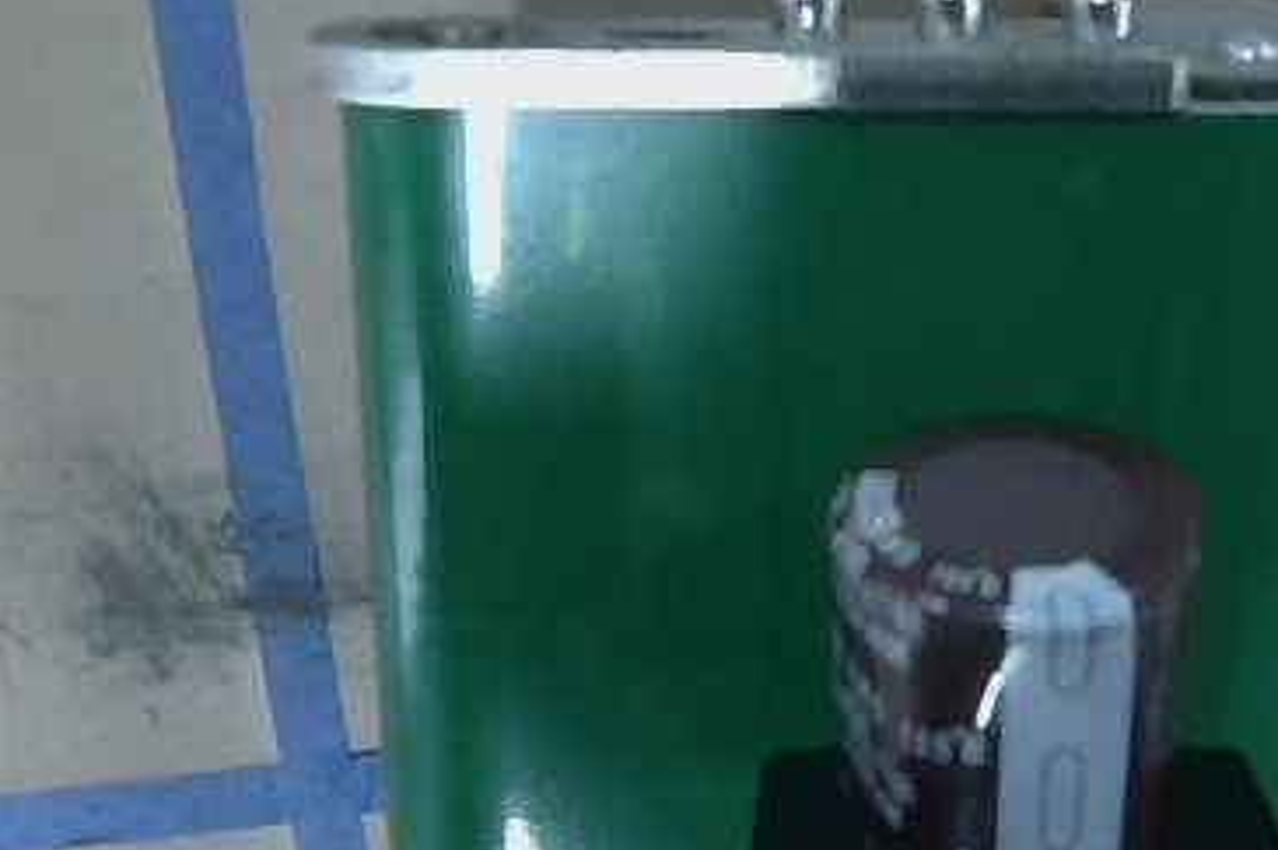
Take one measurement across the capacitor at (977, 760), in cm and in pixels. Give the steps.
Real size: about 2.7 cm
Edges: (845, 760), (1171, 760)
Size in the image = 1171 - 845 = 326 px
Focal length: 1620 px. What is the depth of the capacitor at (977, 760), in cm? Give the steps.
Depth = focal length * real size / size in the image = 1620 * 2.7 / 326 = 13.4 cm
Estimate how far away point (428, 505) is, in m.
0.157
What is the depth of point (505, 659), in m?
0.161
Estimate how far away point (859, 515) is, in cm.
13.2
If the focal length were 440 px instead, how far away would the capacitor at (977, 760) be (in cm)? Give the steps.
Depth = focal length * real size / size in the image = 440 * 2.7 / 326 = 3.6 cm
